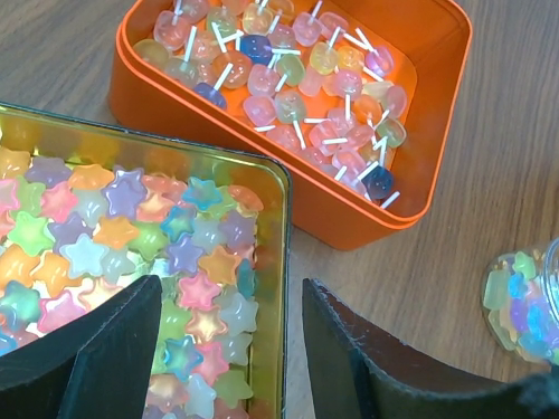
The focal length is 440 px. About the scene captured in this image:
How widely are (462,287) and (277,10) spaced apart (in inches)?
9.20

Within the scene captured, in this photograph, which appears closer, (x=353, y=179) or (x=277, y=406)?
(x=277, y=406)

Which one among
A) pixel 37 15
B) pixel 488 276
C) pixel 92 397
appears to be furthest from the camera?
pixel 488 276

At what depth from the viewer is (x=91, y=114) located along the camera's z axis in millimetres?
238

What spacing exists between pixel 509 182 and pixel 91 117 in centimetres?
32.1

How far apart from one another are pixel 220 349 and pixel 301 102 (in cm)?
16.5

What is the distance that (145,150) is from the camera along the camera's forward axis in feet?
0.672

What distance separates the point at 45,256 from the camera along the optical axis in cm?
19.3

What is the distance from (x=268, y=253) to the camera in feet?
0.728

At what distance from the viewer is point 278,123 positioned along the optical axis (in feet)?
0.925

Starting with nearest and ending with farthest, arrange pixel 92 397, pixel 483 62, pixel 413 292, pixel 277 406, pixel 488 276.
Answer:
pixel 92 397, pixel 277 406, pixel 413 292, pixel 488 276, pixel 483 62

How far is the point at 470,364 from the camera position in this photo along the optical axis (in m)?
0.290

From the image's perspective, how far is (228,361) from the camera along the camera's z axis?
21.5 centimetres

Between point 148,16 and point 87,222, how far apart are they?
4.71 inches

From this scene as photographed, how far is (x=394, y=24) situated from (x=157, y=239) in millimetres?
245

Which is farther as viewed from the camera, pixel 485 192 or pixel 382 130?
pixel 485 192

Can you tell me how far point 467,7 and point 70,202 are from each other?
402 millimetres

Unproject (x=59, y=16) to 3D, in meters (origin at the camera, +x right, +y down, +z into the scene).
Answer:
(-0.129, -0.113, 0.248)

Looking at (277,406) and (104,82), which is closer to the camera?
(277,406)

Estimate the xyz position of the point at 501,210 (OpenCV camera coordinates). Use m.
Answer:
(0.174, 0.001, 0.351)

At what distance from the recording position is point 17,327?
0.590ft

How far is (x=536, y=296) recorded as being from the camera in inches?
11.22

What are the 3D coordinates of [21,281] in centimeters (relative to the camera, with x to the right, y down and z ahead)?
(-11.5, 3.2, 18.6)
